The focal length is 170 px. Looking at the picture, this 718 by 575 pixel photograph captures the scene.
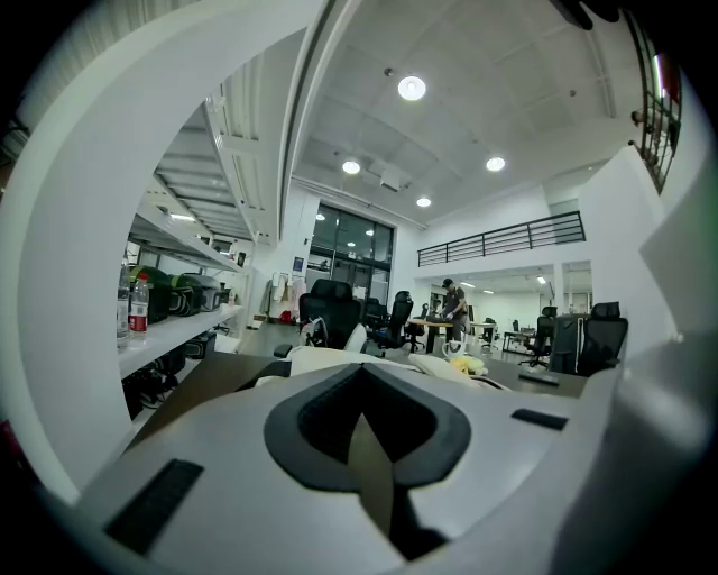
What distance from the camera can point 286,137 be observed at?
1417 mm

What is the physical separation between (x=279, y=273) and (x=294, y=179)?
319.1 centimetres

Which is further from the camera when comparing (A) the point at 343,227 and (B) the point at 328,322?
(A) the point at 343,227

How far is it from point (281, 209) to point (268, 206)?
595 mm

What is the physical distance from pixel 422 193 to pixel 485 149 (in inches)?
111.93

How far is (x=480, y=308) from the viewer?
247.07 inches

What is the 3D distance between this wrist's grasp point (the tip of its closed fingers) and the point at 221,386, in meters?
0.391

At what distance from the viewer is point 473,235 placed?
5101mm

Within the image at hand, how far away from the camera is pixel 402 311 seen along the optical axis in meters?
2.323

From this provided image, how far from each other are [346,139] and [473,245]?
5435mm

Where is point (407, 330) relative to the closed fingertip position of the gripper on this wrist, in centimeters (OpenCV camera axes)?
(118.2, 114.2, 385.1)

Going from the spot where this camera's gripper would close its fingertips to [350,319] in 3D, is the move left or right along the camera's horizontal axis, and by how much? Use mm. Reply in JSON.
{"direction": "left", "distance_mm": 80}

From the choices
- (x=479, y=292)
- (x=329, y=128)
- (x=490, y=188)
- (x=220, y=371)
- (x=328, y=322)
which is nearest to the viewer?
(x=220, y=371)

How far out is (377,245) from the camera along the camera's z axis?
269.79 inches

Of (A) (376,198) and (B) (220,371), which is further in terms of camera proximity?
(A) (376,198)

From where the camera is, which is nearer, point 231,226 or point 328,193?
point 231,226

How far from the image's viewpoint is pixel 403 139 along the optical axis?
4072mm

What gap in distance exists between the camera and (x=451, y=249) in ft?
19.297

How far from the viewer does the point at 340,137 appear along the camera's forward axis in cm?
426.8

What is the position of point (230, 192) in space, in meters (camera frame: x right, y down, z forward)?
(-0.803, -0.559, 0.832)

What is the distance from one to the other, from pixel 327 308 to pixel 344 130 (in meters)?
5.418

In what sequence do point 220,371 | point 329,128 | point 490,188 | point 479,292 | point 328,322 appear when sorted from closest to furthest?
1. point 220,371
2. point 328,322
3. point 329,128
4. point 490,188
5. point 479,292

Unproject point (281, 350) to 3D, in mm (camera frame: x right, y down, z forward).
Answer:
(-470, 415, 922)

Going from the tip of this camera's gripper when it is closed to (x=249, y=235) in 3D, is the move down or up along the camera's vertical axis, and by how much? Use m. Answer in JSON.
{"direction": "up", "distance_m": 0.591}

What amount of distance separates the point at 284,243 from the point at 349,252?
237.4 centimetres

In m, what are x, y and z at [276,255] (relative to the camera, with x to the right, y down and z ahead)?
(-2.624, -0.843, 5.022)

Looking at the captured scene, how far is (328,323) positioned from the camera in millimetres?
1322
